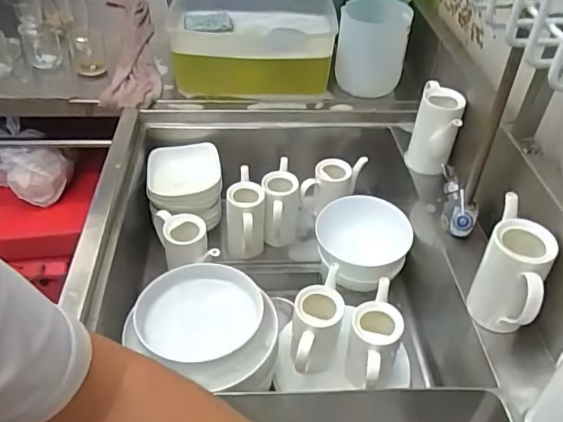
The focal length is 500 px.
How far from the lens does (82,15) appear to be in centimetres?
122.6

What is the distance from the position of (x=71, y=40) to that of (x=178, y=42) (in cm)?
31.5

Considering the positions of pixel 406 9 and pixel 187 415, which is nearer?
pixel 187 415

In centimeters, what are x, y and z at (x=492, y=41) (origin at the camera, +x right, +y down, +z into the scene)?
(39.6, -31.8, 92.3)

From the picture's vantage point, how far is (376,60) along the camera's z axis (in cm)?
108.6

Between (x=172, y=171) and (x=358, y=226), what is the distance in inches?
16.31

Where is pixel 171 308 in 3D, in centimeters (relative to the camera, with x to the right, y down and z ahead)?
(-18.0, 15.9, 82.8)

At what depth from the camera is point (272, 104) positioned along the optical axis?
1.083 metres

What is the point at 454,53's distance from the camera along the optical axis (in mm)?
1036

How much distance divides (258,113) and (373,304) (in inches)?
19.58

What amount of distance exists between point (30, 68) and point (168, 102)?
0.370m

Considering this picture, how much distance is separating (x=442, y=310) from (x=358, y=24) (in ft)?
1.958

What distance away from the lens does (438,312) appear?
945 mm

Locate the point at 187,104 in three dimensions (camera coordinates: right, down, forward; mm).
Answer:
(-202, -231, 1068)

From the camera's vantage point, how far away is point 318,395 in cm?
64.2

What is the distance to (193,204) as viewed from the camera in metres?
1.005

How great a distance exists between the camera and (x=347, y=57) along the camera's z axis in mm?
1081

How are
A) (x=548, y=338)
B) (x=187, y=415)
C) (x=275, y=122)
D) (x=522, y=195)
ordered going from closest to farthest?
(x=187, y=415) < (x=548, y=338) < (x=522, y=195) < (x=275, y=122)

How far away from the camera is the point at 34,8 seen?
1.274 m

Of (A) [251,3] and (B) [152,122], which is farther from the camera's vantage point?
(A) [251,3]

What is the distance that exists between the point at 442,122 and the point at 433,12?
1.518 feet

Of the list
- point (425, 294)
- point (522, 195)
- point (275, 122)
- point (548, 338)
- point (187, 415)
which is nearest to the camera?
point (187, 415)

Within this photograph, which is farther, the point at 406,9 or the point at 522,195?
the point at 406,9
